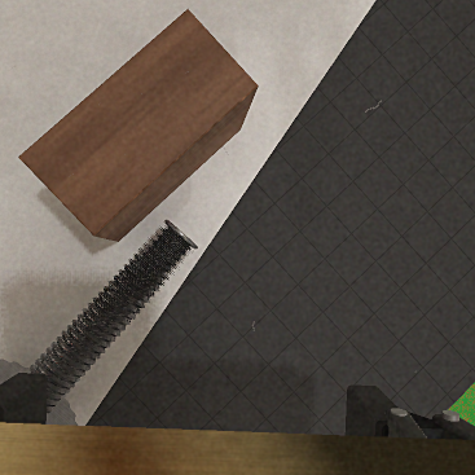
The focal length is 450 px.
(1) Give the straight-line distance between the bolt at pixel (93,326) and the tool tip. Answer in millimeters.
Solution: 60 mm.
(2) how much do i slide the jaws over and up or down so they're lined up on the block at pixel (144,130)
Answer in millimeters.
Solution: Left 19 mm; up 102 mm.
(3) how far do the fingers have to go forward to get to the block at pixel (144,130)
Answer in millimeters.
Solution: 7 mm.
